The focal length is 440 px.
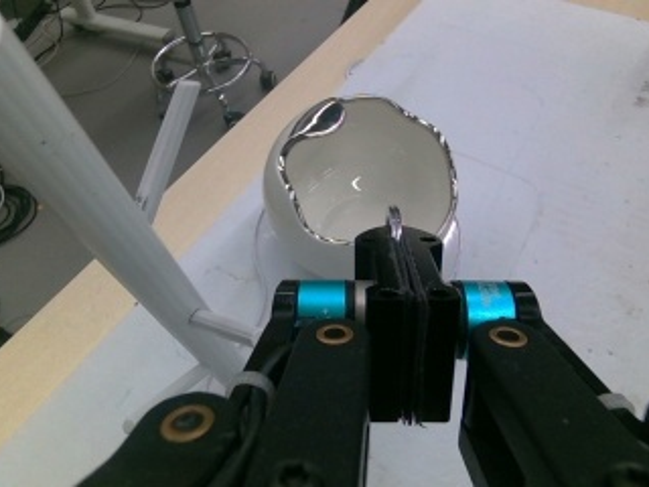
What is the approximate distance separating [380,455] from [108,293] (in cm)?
26.0

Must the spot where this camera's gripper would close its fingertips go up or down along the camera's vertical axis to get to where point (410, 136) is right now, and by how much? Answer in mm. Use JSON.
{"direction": "up", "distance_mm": 86}

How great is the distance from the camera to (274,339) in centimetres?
8.1

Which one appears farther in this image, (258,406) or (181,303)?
(181,303)

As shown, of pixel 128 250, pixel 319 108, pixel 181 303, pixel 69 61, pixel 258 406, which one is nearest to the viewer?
pixel 258 406

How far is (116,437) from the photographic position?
0.30m

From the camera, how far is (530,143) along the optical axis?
41.9cm

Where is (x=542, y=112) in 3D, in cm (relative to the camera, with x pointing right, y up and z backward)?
(22.6, 13.6, -44.2)

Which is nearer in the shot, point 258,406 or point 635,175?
point 258,406

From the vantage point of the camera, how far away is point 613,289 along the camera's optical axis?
327mm

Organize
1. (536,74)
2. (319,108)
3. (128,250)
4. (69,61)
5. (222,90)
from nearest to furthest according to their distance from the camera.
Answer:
(128,250) < (319,108) < (536,74) < (222,90) < (69,61)

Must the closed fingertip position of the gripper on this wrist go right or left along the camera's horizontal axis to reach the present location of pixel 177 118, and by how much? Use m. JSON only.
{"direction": "left", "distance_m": 0.064}

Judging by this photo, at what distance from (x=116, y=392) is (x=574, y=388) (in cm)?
32.4

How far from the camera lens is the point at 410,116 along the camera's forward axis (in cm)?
31.8

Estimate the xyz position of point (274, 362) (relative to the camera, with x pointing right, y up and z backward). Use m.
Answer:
(-0.008, -0.020, -0.075)

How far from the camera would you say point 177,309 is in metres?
0.18

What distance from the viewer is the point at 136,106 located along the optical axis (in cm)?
150.4

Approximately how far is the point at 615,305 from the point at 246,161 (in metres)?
0.35

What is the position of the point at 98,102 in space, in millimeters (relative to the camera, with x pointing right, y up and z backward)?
(-764, 478, -1532)

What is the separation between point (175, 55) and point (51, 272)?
80.1 cm

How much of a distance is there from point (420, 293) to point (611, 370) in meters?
0.29

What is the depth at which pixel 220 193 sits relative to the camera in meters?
0.42

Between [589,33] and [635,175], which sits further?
[589,33]

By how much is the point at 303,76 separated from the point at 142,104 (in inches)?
45.86

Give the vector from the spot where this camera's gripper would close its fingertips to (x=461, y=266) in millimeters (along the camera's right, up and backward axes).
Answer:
(94, -11, -236)

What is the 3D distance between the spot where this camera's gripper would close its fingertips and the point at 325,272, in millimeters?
172

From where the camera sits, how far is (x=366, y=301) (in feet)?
0.28
